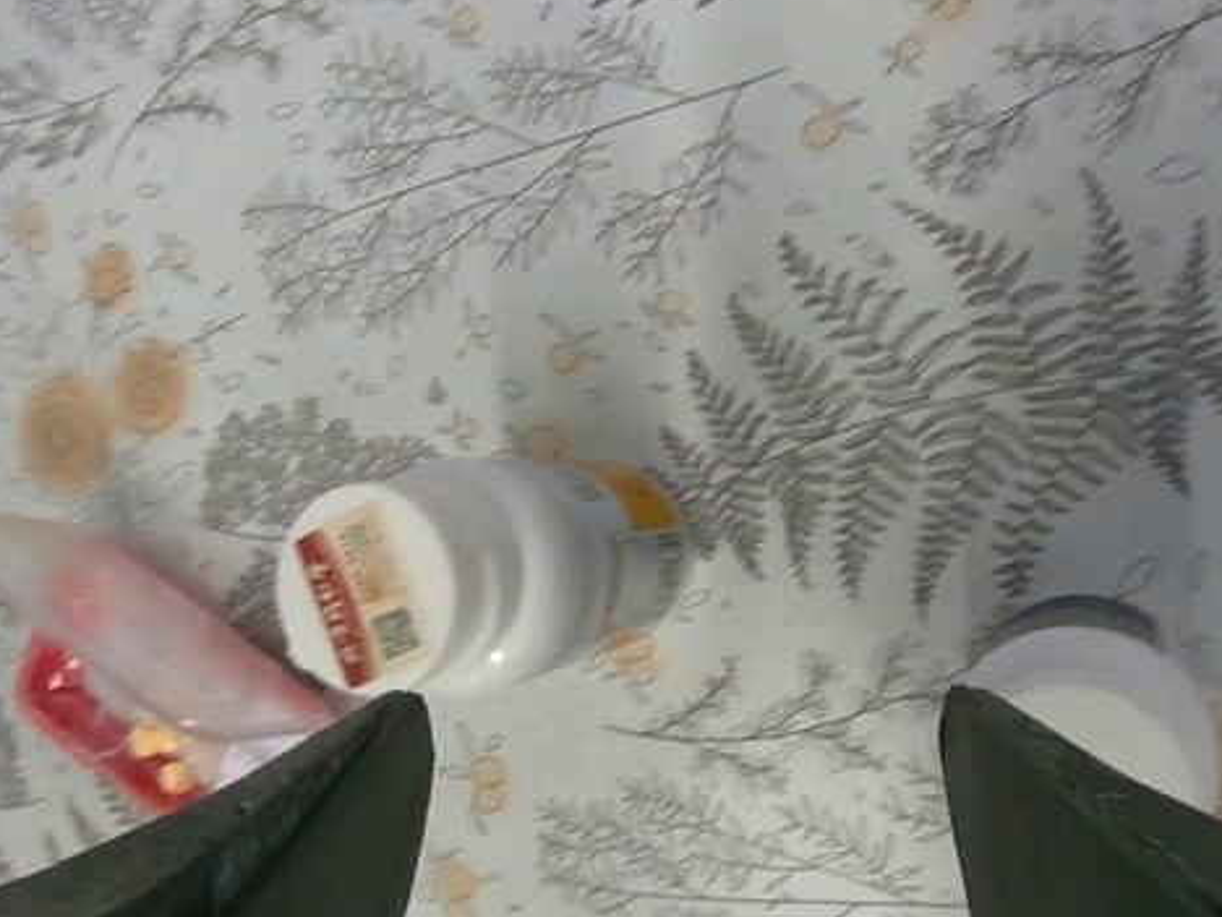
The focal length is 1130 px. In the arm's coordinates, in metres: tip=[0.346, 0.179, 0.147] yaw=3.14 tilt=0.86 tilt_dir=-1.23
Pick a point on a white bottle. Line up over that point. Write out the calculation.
White bottle: at (473, 565)
Spot straight below the gripper: (899, 606)
Offset right in the picture: about -0.056 m
Offset up in the picture: about 0.016 m
Picture right, in the arm's axes = (cos(yaw), sin(yaw)) = (cos(3.14), sin(3.14)) = (-1.000, 0.002)
Picture up, in the arm's axes = (-sin(yaw), cos(yaw)) = (-0.002, -1.000)
Move = offset right * picture right + offset up * picture up = -0.056 * (-1.000, 0.002) + 0.016 * (-0.002, -1.000) = (0.056, -0.016) m
New position = tip + move = (0.346, 0.179) + (0.056, -0.016) = (0.402, 0.163) m
Length of the move = sqrt(0.056^2 + (-0.016)^2) = 0.058 m
Lined up before moving (within 0.02 m)? 0.058 >= 0.02, so no
